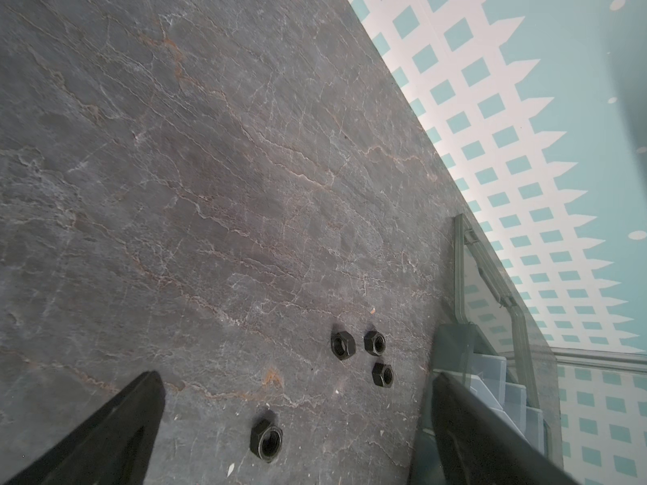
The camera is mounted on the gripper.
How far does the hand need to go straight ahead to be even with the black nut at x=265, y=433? About 2.0in.
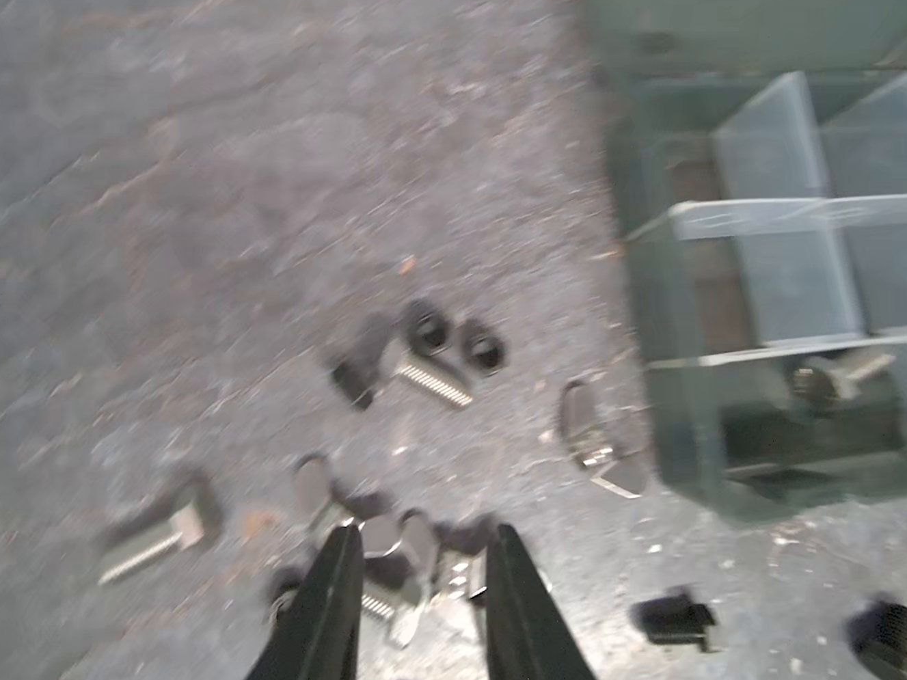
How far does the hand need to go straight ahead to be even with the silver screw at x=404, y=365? About 4.8in.
